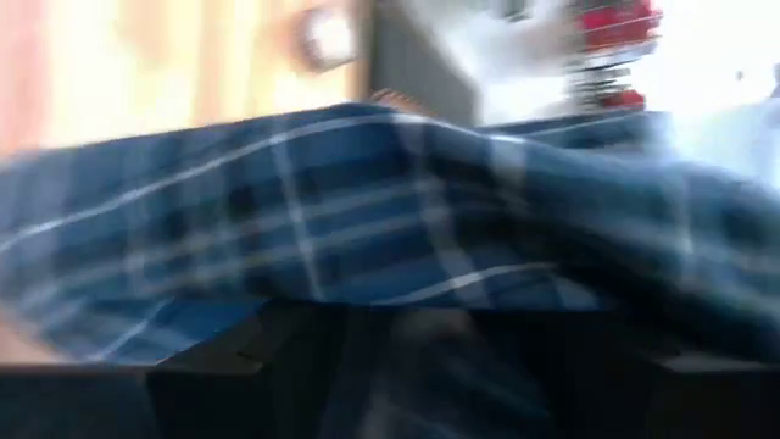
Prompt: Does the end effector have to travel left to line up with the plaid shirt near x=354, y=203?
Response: yes

